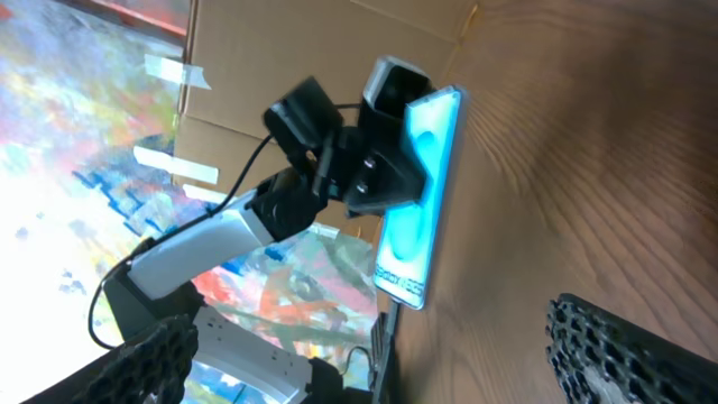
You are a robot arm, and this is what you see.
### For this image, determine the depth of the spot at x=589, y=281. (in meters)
~0.309 meters

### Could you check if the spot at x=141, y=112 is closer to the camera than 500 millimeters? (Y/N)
N

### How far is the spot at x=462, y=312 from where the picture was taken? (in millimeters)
~488 millimeters

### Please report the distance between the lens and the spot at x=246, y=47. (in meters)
~0.832 meters

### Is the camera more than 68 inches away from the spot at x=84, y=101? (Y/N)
N

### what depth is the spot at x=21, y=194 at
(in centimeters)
~104.2 centimeters

